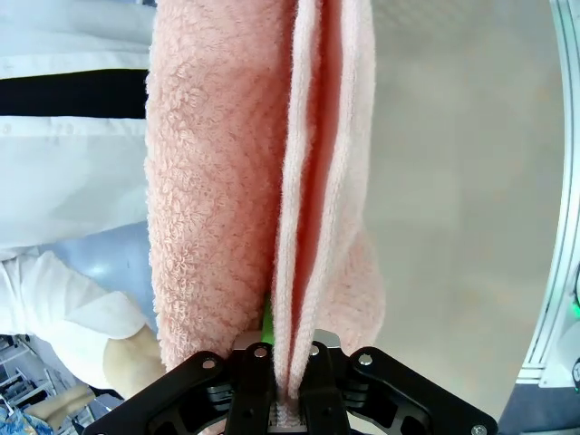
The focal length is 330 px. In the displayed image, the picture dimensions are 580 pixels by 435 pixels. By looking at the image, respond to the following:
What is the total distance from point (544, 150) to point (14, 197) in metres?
0.733

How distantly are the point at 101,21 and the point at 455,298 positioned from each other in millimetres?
678

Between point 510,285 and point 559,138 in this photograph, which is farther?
point 510,285

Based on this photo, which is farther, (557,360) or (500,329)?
(557,360)

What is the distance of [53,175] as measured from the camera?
34.2 centimetres

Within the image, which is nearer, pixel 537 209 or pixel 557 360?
pixel 537 209

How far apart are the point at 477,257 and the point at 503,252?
0.045 meters

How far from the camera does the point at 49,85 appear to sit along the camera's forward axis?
29.7 cm

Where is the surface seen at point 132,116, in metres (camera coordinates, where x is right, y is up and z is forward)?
(-0.222, 0.151, 0.414)

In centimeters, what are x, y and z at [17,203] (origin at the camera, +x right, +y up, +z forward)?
(-34.3, 2.5, 31.4)

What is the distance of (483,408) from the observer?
0.483 meters

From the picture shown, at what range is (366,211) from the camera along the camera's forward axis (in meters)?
0.502

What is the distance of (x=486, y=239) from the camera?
44.1cm

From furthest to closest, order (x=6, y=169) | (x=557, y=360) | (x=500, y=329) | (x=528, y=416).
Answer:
(x=528, y=416)
(x=557, y=360)
(x=500, y=329)
(x=6, y=169)

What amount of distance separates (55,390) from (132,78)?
475.6 cm

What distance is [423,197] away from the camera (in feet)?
1.531

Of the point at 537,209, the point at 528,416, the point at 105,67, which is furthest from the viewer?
the point at 528,416

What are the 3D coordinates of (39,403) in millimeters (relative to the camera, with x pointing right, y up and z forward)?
(-1985, -1437, 1767)

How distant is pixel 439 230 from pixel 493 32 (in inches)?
12.88

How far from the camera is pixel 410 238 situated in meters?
0.485

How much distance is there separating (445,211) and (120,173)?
0.489 meters

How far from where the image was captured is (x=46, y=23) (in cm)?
27.4

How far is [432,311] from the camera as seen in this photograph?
0.492m
